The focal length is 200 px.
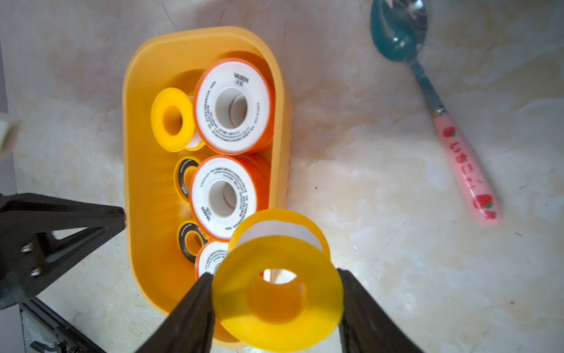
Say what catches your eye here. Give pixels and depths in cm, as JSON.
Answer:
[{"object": "pink-handled spoon", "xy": [466, 177], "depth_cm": 14.4}]

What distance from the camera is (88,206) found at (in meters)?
0.20

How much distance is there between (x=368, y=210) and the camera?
18.0 cm

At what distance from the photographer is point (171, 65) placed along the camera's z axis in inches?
7.80

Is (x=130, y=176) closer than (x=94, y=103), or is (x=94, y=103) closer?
(x=130, y=176)

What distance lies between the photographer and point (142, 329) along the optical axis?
0.33 meters

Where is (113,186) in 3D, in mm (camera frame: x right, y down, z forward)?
(-263, 24, 320)

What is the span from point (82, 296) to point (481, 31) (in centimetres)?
68.0

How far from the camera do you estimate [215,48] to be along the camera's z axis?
17.0 centimetres

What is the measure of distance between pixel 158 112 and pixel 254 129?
0.382ft

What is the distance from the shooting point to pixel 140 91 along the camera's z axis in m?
0.20

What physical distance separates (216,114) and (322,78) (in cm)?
10.2

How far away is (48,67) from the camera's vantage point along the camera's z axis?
0.35m

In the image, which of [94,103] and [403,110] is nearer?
[403,110]

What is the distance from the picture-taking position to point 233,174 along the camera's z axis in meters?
0.17

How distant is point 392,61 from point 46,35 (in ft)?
1.81

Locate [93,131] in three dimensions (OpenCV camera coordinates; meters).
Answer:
(-0.301, -0.060, 0.325)
